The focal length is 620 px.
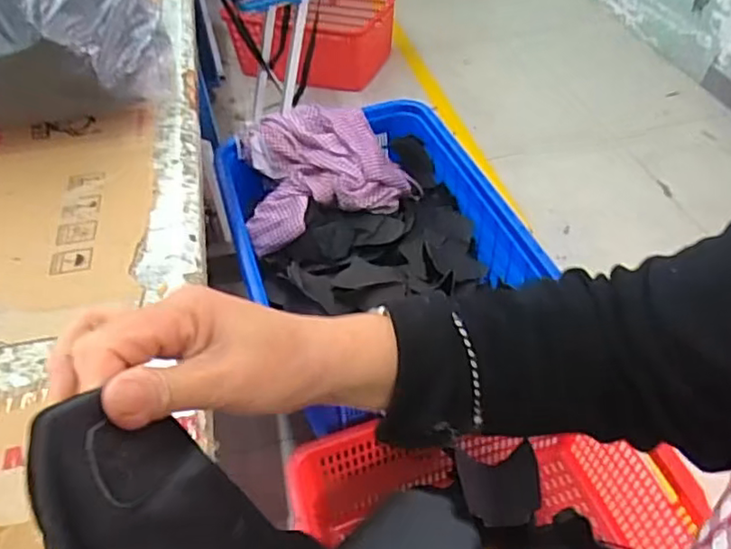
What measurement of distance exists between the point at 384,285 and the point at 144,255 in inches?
24.58

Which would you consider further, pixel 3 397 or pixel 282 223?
pixel 282 223

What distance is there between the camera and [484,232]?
1.275m

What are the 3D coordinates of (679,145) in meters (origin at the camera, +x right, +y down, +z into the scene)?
(0.977, -0.401, 1.947)

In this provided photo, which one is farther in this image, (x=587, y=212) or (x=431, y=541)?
(x=587, y=212)

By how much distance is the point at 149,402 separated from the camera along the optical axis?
25.8cm

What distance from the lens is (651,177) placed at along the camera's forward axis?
6.089ft

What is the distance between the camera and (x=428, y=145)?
145.9cm

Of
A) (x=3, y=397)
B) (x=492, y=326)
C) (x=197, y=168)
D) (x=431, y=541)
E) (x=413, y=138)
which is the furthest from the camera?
(x=413, y=138)

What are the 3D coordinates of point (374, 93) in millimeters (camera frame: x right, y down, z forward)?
(32, -669, 2311)

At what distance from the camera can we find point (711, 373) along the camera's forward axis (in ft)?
1.047

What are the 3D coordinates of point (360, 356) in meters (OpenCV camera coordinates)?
(-0.003, 0.042, 0.320)

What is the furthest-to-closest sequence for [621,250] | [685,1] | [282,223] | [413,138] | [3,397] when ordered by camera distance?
1. [685,1]
2. [621,250]
3. [413,138]
4. [282,223]
5. [3,397]

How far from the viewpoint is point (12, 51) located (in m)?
0.670

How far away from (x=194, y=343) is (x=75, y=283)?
0.372 metres

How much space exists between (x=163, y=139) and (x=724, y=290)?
0.663 metres

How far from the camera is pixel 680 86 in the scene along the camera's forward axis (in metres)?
2.149

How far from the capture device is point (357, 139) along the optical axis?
1.415m

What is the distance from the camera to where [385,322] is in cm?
34.2

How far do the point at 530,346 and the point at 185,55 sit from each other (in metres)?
0.801

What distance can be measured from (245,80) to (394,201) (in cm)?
126.0

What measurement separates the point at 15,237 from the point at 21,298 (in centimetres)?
9.4

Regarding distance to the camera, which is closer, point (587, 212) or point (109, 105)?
point (109, 105)
